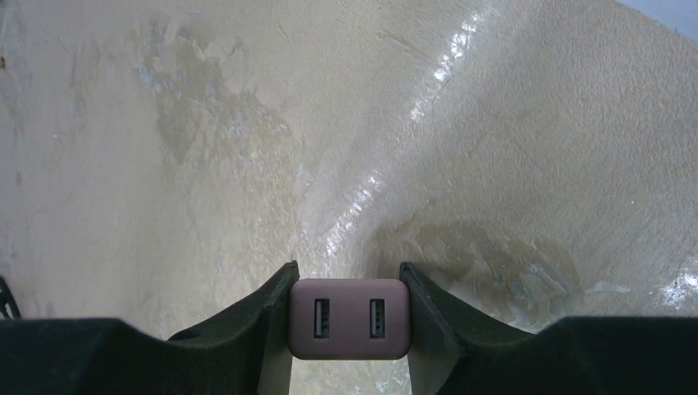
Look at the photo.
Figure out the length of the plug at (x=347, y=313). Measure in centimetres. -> about 3.8 centimetres
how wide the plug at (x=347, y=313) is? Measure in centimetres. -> about 2.4 centimetres
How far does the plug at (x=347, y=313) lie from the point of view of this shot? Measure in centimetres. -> about 11.1 centimetres
